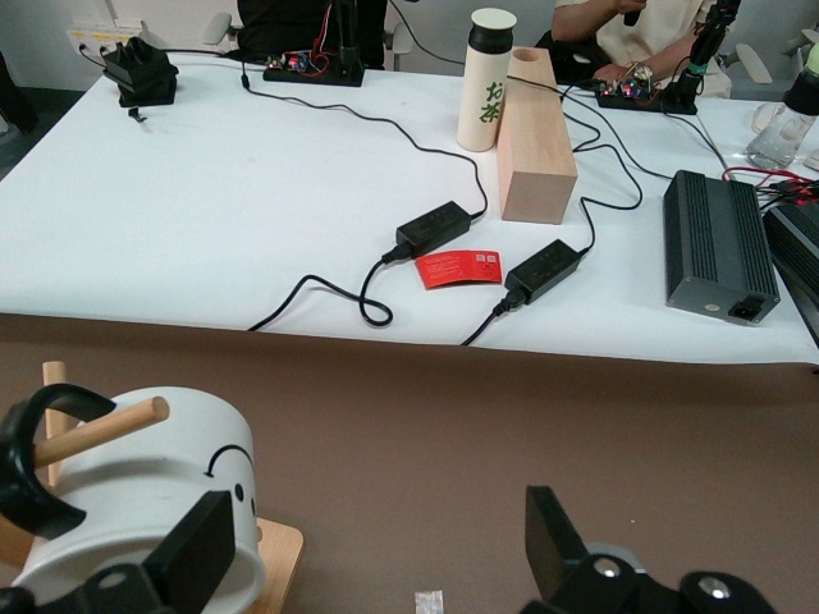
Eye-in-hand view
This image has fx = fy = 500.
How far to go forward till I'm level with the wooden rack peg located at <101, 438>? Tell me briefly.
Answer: The wooden rack peg located at <101, 438>: 0.017 m.
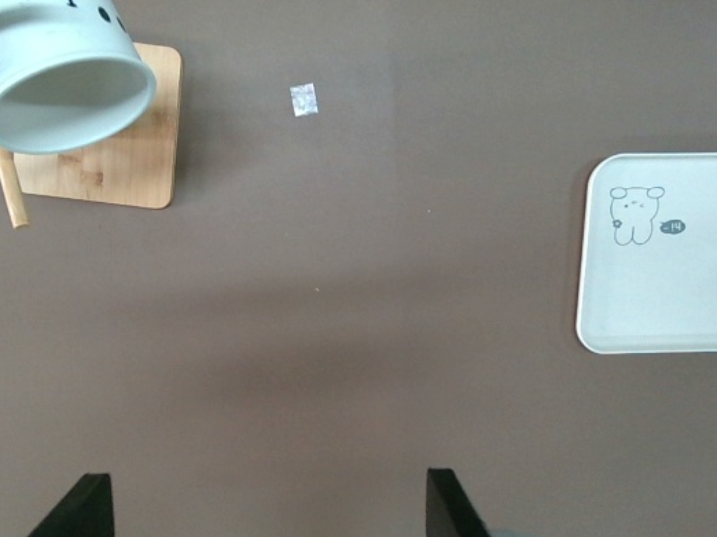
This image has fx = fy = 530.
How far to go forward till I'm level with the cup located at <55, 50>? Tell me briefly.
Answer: The cup located at <55, 50>: 0.107 m.
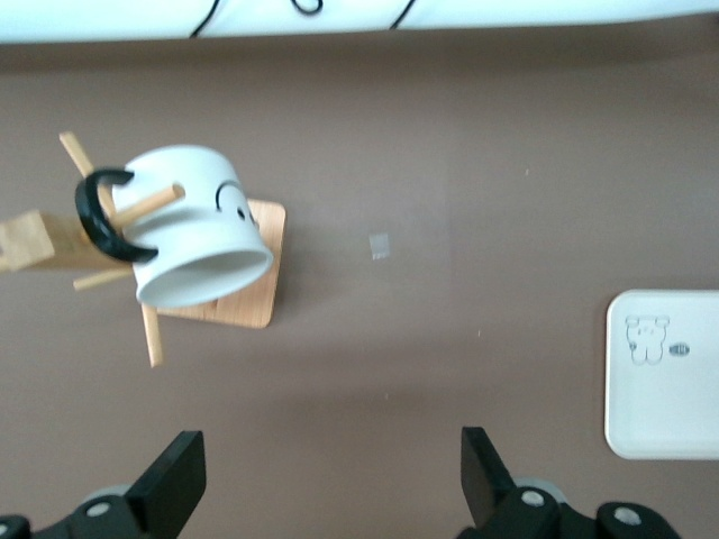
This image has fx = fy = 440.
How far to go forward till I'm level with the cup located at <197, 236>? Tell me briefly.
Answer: The cup located at <197, 236>: 0.118 m.
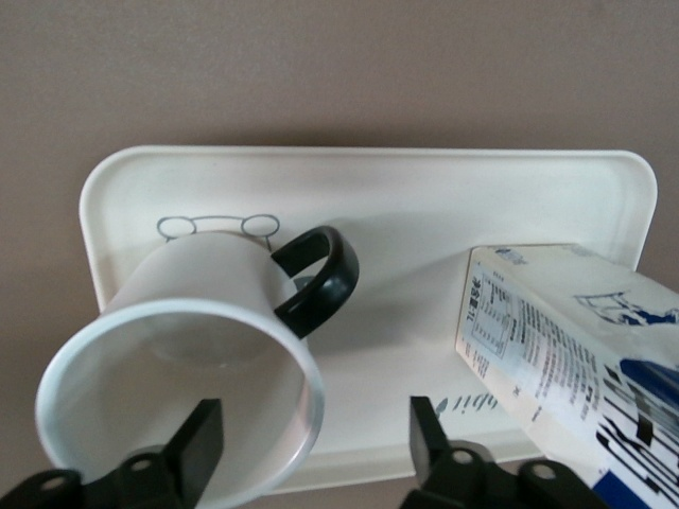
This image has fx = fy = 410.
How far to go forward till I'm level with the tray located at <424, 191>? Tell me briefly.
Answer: The tray located at <424, 191>: 0.067 m.
